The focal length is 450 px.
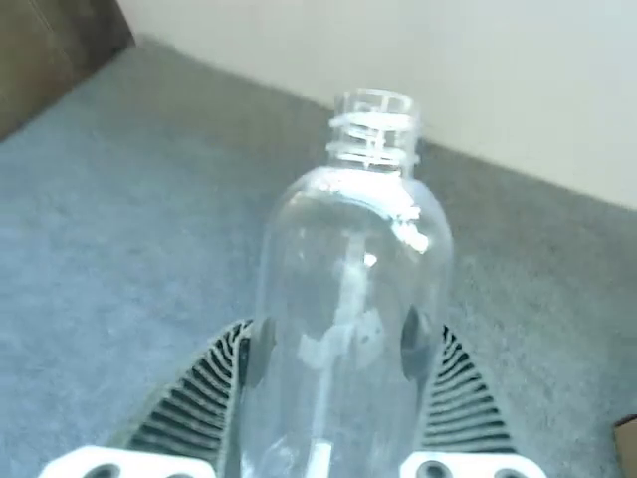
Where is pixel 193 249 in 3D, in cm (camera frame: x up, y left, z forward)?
(-1.0, 13.8, 45.6)

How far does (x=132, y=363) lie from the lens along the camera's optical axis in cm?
39.5

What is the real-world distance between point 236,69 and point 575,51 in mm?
387

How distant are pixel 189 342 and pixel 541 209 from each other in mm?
348

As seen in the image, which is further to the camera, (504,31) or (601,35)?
(504,31)

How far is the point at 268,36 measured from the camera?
49.1cm

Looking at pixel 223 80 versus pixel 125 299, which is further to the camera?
pixel 223 80

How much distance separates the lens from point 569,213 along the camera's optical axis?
421mm

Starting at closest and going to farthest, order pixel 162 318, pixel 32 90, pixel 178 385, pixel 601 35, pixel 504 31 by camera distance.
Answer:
pixel 178 385, pixel 601 35, pixel 504 31, pixel 162 318, pixel 32 90

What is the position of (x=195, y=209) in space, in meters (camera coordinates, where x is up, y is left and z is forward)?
(0.032, 0.145, 0.486)

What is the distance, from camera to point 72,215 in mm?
507

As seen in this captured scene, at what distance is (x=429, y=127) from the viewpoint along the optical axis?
1.514 ft

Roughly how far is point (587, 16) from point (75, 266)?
1.644 ft

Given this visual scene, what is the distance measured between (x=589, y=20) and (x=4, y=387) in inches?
21.83

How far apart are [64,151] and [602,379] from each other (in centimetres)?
62.9

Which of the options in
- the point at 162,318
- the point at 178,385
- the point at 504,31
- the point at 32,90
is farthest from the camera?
the point at 32,90

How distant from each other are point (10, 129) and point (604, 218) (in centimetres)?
69.5

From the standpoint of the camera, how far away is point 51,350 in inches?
16.30

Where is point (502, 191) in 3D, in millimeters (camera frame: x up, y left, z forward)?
(47, -171, 446)

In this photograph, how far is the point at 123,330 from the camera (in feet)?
1.36

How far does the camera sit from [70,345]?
1.358 feet

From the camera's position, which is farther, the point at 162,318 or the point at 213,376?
the point at 162,318

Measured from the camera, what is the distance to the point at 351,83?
0.47 meters
